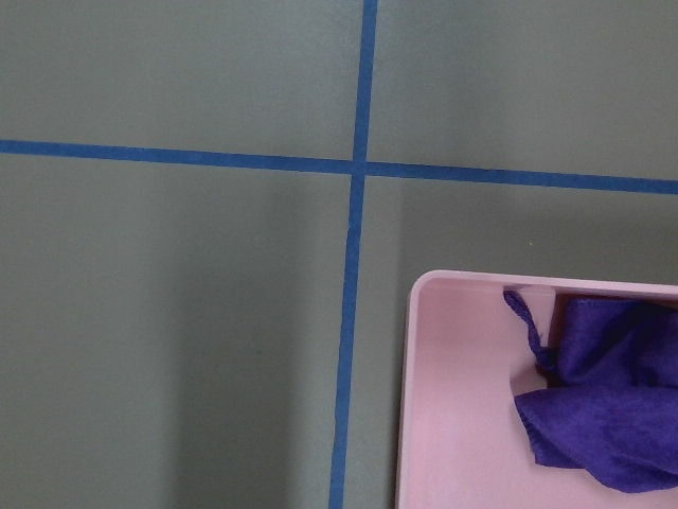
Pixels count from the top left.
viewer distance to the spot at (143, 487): 35 cm.
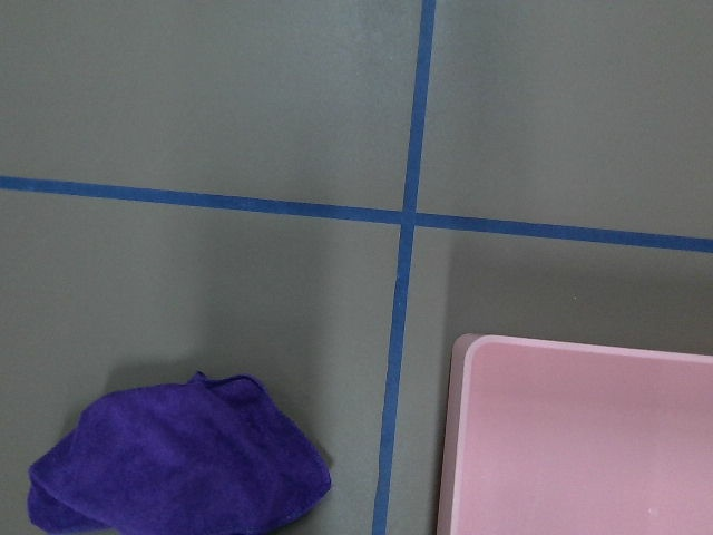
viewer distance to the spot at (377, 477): 38 cm.
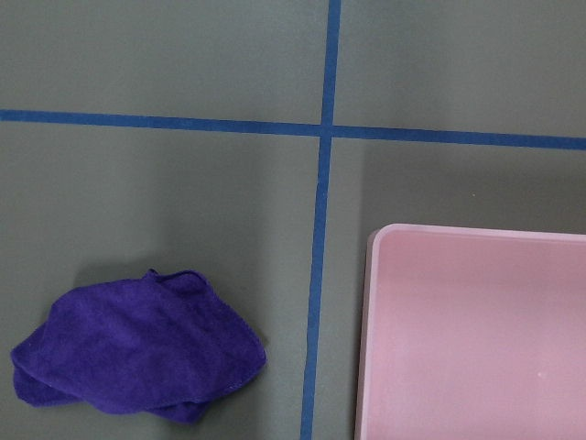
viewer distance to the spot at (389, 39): 35 cm.
